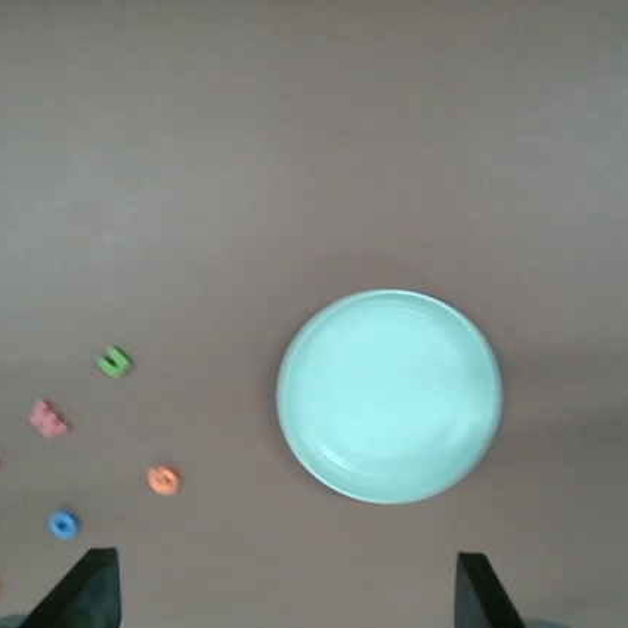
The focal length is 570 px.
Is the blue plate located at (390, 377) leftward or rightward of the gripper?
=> right
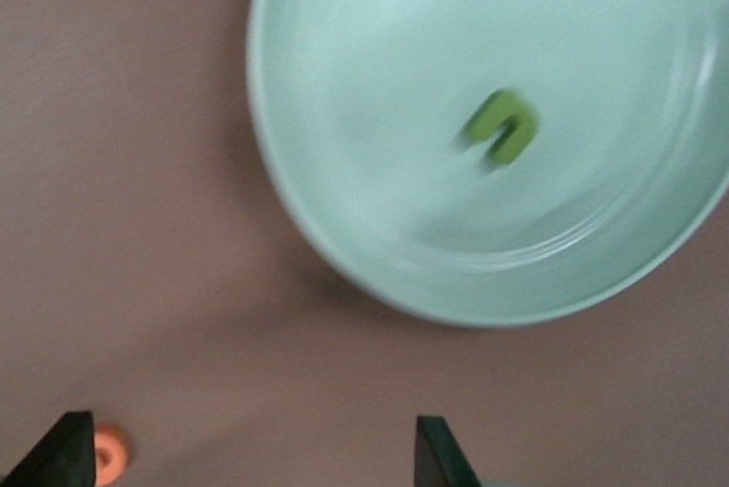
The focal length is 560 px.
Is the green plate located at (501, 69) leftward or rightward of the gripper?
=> right
